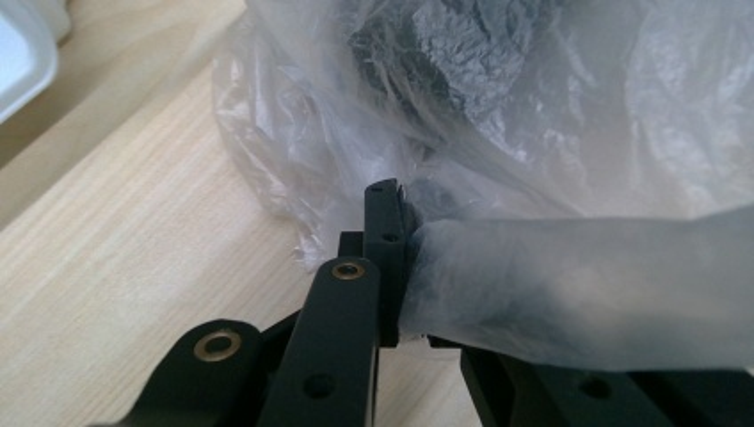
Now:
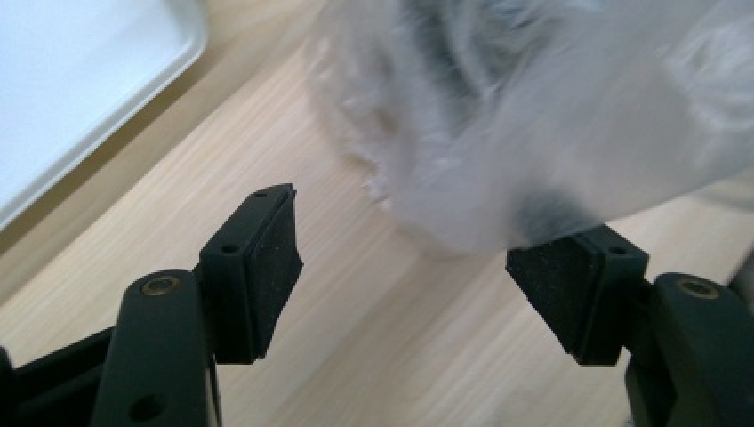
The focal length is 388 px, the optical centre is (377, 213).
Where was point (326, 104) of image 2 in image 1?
[242, 140]
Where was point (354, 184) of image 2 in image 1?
[281, 247]
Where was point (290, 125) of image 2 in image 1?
[194, 170]
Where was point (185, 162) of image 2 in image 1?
[45, 227]
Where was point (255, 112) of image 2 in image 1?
[145, 155]
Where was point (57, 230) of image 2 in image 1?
out of view
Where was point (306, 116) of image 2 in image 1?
[216, 157]
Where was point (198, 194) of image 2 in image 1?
[62, 272]
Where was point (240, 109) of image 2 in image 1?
[126, 150]
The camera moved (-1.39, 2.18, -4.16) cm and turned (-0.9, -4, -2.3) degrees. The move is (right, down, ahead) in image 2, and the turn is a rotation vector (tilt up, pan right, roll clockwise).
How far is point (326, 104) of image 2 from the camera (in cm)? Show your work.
Match in image 1: (242, 140)
Lens distortion: small
Corrected for the turn = (242, 140) rotated by (0.9, 4, 2.3) degrees = (274, 131)
Parallax in x = 274 - 326 = -52 px
Pixels from centre = 274 - 377 = -103 px
Depth = (focal length * move right - pixels from centre * move ahead) / parallax = (388 * (-1.39) - (-103) * (-4.16)) / (-52) = (-539.32 - 428.48) / (-52) = -967.8 / (-52) = 18.6 cm
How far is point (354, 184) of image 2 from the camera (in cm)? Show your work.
Match in image 1: (281, 247)
Lens distortion: small
Corrected for the turn = (281, 247) rotated by (0.9, 4, 2.3) degrees = (308, 237)
Parallax in y = 237 - 184 = 53 px
Pixels from centre = 237 - 213 = 24 px
Depth = (focal length * move down - pixels from centre * move ahead) / parallax = (388 * 2.18 - 24 * (-4.16)) / 53 = (845.84 - (-99.84)) / 53 = 945.68 / 53 = 17.8 cm
